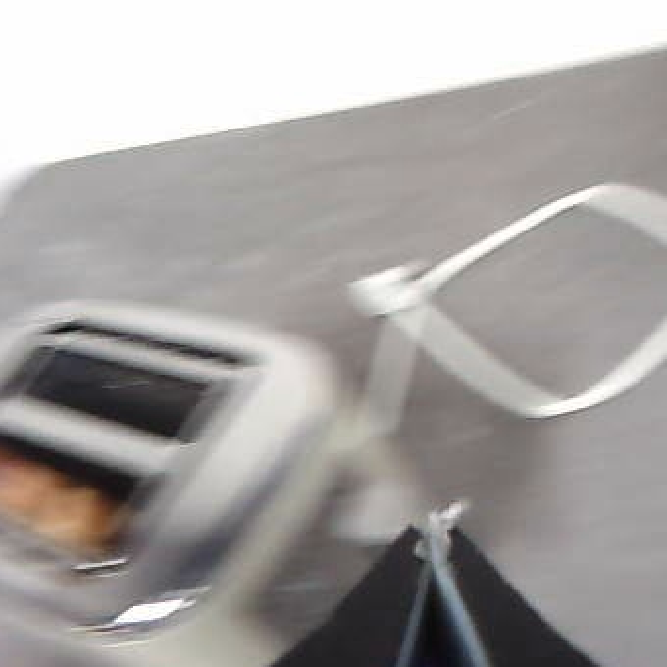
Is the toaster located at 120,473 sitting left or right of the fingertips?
Left.

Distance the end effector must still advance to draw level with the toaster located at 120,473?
23.9 cm.

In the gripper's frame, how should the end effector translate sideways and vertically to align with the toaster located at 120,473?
Left 14.6 cm and down 11.4 cm.

